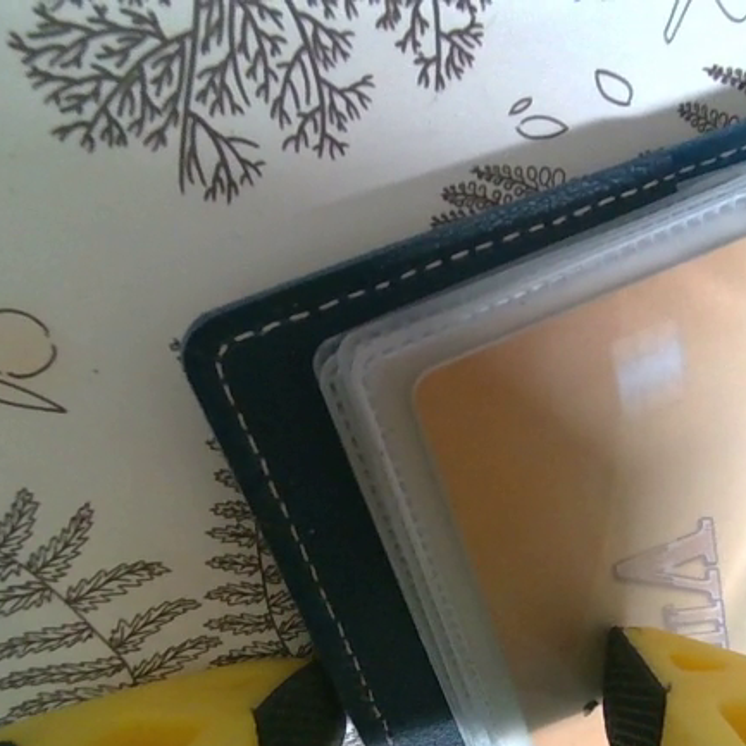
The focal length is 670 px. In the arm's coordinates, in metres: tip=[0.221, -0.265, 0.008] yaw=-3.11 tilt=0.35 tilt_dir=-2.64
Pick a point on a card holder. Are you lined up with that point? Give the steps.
Card holder: at (273, 466)
Spot straight below the gripper: (454, 660)
Gap right in the image ≈ -0.022 m
Gap up in the image ≈ 0.034 m
Image right, in the arm's axes = (cos(yaw), sin(yaw)) = (cos(-3.11), sin(-3.11)) = (-1.000, -0.032)
Image up, in the arm's axes = (-sin(yaw), cos(yaw)) = (0.032, -1.000)
Move = gap right × image right + gap up × image up = -0.022 × (-1.000, -0.032) + 0.034 × (0.032, -1.000) = (0.023, -0.033) m
New position = tip + move = (0.221, -0.265) + (0.023, -0.033) = (0.244, -0.298) m
Length of the move = √(0.023² + (-0.033)²) = 0.040 m
Lined up (within 0.02 m)? 0.040 ≥ 0.02, so no
